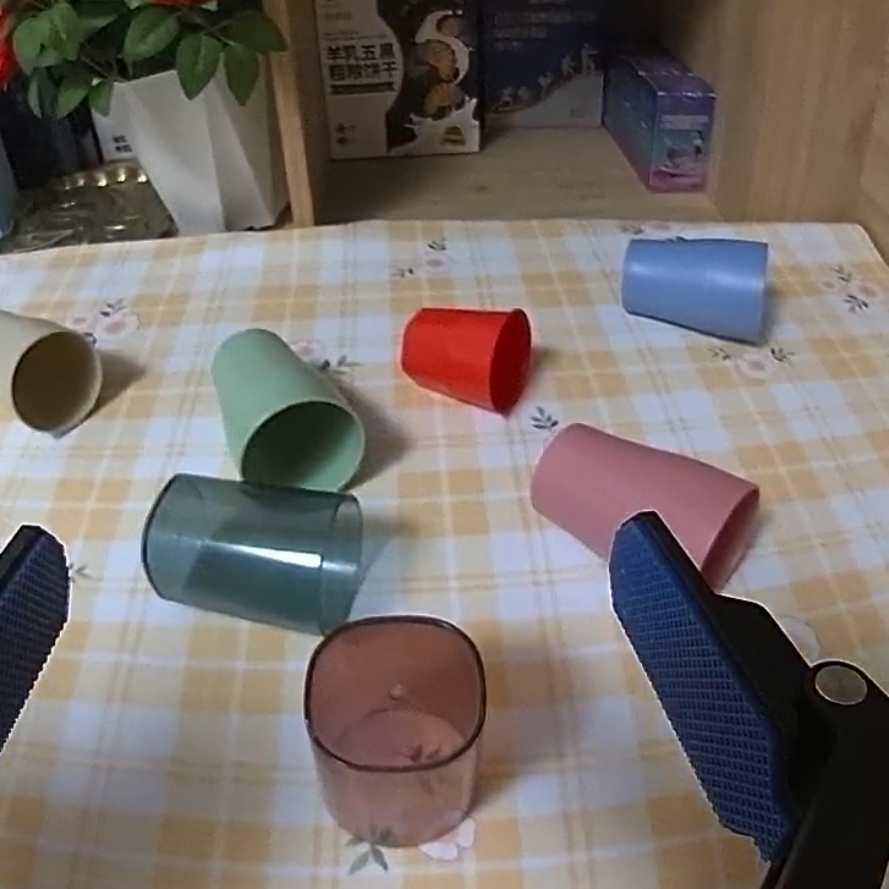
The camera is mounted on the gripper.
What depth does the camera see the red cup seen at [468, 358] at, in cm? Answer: That's 44.0 centimeters.
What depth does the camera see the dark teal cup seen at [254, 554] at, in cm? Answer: That's 32.5 centimeters.
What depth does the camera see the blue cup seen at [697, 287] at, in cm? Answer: That's 48.0 centimeters.
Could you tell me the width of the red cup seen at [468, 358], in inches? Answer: Around 2.3 inches across.
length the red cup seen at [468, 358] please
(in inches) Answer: About 3.4 inches.
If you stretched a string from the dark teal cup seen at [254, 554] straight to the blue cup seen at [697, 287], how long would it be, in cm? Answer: About 35.1 centimeters apart.
